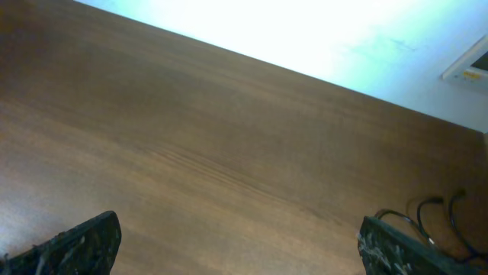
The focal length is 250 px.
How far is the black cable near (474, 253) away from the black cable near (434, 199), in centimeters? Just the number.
13.0
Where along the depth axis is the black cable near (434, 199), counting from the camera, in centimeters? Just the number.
61.7
